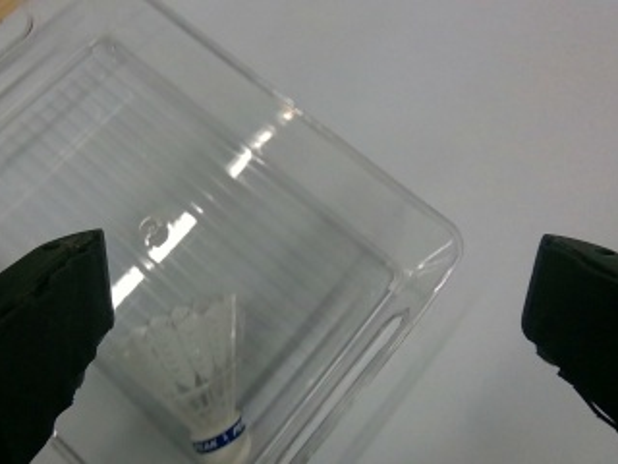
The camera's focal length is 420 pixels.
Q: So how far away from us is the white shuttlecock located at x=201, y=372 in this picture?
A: 20.6 cm.
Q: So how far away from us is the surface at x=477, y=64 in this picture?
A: 28.7 cm.
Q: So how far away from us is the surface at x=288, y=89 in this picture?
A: 27.0 cm.
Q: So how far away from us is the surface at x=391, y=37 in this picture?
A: 28.8 cm.
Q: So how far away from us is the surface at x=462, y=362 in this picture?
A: 23.4 cm.
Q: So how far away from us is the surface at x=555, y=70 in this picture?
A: 29.1 cm.
